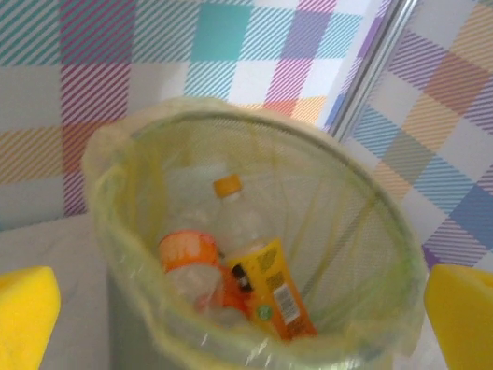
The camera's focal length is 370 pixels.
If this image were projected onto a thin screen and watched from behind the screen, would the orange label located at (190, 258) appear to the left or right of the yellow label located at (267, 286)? right
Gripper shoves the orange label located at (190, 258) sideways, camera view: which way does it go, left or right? left
